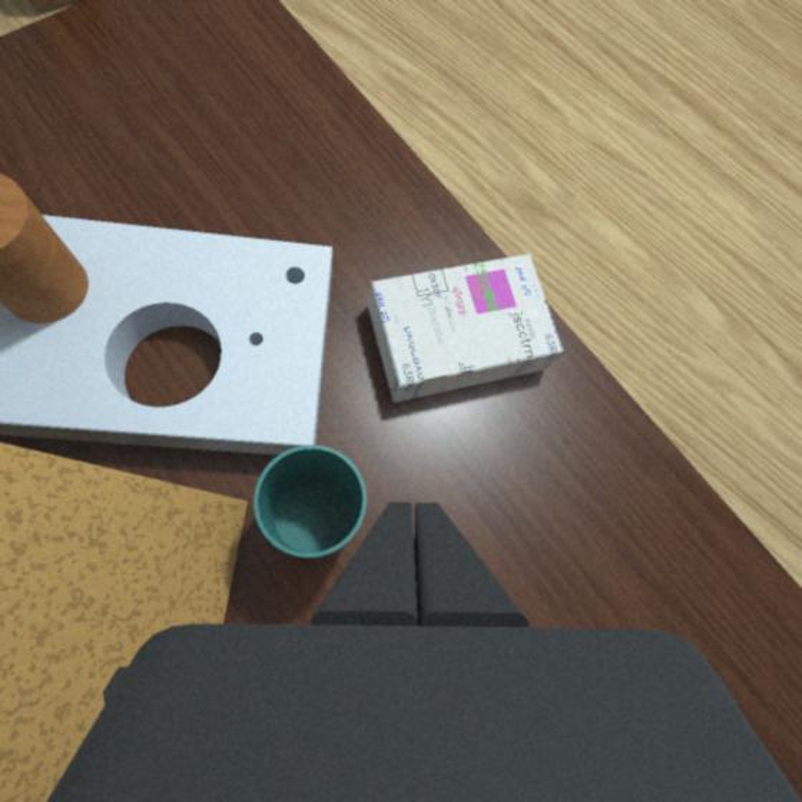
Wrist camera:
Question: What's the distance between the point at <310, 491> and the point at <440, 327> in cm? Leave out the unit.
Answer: 8.7

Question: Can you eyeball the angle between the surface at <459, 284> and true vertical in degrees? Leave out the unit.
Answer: 90

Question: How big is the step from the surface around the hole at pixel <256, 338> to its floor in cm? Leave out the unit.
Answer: 0.9

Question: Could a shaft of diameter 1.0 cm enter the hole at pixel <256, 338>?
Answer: no

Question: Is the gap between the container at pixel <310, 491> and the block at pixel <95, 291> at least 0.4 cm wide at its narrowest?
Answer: yes

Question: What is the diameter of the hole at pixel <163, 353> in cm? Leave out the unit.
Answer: 4.4

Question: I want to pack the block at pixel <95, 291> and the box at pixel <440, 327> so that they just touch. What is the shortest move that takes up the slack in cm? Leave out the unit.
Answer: 1.8

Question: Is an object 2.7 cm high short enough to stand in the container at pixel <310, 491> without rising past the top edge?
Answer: yes

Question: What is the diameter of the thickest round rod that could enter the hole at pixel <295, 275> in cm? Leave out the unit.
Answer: 0.8

